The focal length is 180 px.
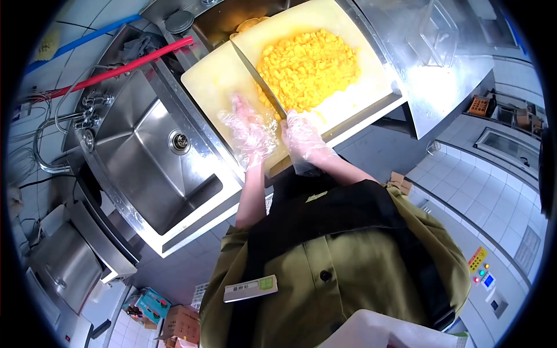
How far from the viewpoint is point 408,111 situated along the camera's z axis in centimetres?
43.5

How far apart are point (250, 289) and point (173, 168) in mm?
698

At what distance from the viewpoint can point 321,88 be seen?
0.38m

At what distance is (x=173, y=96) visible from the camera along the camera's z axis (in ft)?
1.17

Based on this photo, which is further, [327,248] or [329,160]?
[329,160]

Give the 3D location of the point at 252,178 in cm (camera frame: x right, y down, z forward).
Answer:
(-5.8, 0.8, 36.3)

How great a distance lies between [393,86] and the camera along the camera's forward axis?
1.295 feet

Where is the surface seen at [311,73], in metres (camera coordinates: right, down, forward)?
(0.070, -0.233, 0.362)

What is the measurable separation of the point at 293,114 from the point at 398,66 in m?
0.37

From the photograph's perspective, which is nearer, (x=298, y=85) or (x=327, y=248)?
(x=327, y=248)

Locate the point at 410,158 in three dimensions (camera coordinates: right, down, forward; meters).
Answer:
(1.281, -0.163, 1.423)

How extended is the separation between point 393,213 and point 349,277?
10.6cm

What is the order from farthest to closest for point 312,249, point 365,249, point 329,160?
1. point 329,160
2. point 312,249
3. point 365,249

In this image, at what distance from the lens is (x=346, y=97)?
0.39 meters

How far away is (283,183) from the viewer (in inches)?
17.28

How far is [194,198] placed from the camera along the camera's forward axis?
0.76 m

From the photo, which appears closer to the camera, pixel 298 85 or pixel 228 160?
pixel 298 85

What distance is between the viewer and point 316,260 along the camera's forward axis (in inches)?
7.66

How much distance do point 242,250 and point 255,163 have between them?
0.568 feet

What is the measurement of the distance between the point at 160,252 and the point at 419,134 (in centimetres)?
100.2

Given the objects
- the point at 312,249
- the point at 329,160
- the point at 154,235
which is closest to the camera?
the point at 312,249

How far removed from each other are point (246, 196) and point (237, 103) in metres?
0.19

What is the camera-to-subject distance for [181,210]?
68.9 centimetres
